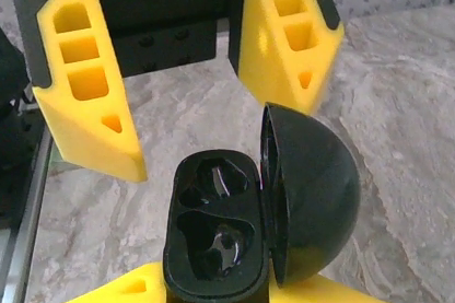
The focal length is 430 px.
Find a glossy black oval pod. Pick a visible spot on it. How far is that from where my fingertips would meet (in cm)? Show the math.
Where the fingertips would meet: at (218, 286), depth ≈ 9.4 cm
Glossy black oval pod: at (216, 251), depth ≈ 8.3 cm
Ahead = object depth - fingertip depth = 8.3 - 9.4 = -1.1 cm
Right of the fingertips ≈ -0.1 cm
Down from the fingertips ≈ -1.1 cm
Total distance = √(ahead² + right² + down²) = √((-1.1)² + (-0.1)² + (-1.1)²) = 1.6 cm
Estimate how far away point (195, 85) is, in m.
0.59
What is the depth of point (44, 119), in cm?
53.4
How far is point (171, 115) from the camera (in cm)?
53.4
